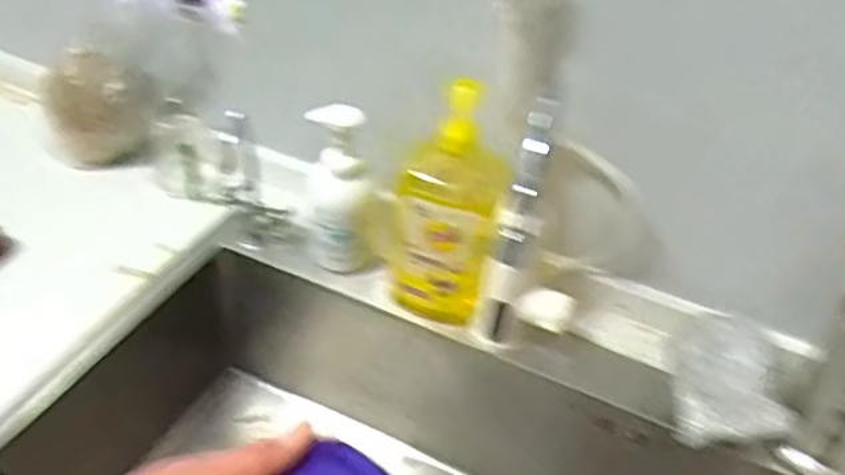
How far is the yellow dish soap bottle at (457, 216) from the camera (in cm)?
78.6
